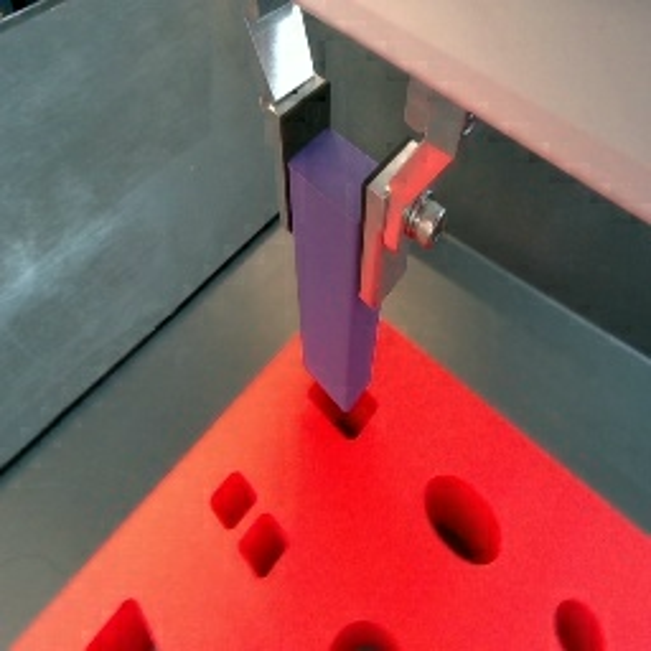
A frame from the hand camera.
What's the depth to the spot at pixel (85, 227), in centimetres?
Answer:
30.7 cm
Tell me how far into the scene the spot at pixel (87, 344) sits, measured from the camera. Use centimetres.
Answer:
30.1 cm
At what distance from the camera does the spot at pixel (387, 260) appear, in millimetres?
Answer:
126 mm
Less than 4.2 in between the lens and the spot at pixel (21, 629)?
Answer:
no
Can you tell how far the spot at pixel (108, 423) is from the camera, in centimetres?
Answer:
28.7 cm
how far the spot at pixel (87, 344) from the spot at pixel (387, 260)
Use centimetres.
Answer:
26.6 cm
